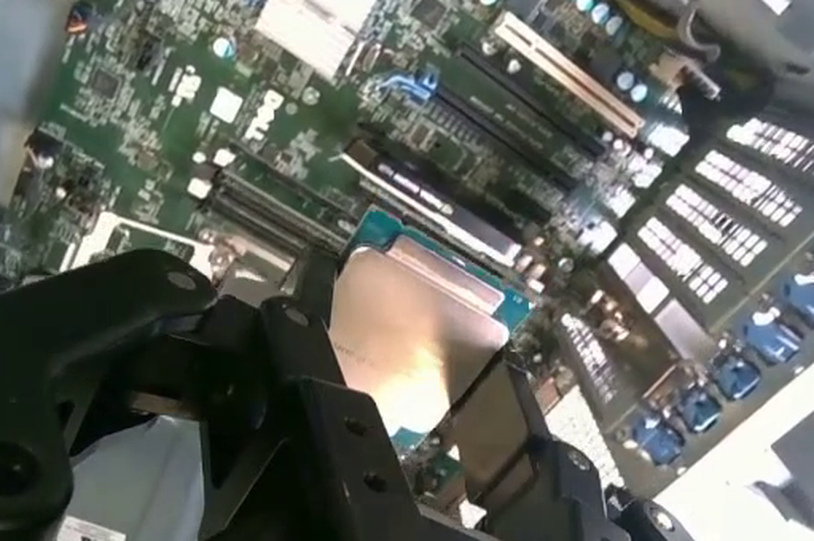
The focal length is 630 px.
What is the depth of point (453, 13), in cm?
28.7
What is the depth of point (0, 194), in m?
0.344
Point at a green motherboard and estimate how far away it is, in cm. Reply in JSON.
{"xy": [191, 128], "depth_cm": 31.3}
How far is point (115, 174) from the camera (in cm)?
32.5
